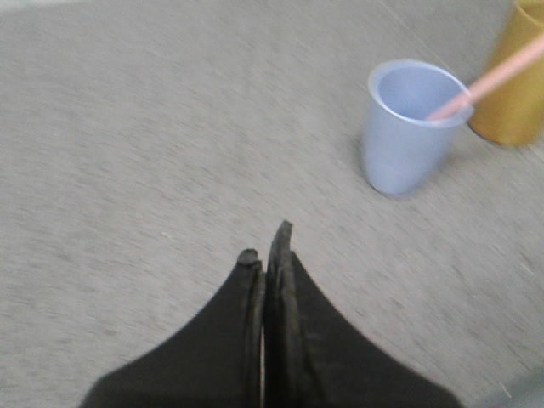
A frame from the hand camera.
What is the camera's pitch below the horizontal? Approx. 54 deg.
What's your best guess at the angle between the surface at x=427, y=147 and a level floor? Approx. 84 deg.
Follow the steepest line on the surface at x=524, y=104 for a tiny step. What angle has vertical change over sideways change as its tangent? Approx. 89 deg.
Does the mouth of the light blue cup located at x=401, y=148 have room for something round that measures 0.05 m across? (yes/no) Yes.
